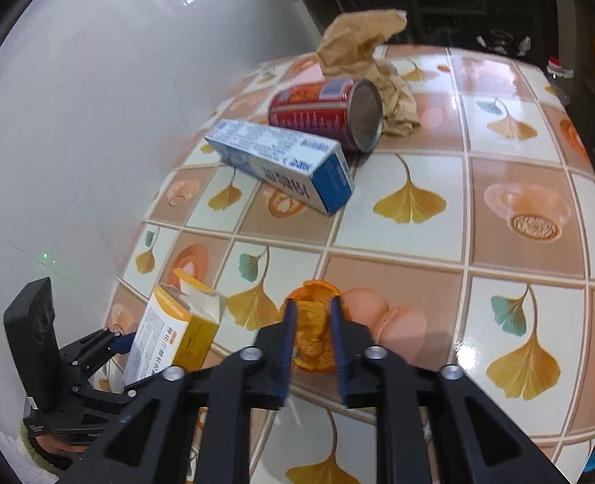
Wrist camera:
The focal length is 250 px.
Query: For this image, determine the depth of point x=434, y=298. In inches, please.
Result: 5.1
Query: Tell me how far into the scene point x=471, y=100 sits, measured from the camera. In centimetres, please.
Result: 17.6
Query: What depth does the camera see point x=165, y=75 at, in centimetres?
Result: 34.9
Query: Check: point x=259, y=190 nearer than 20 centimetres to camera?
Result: no
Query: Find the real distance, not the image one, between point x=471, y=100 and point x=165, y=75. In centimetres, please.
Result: 50.1
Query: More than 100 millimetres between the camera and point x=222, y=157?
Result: yes
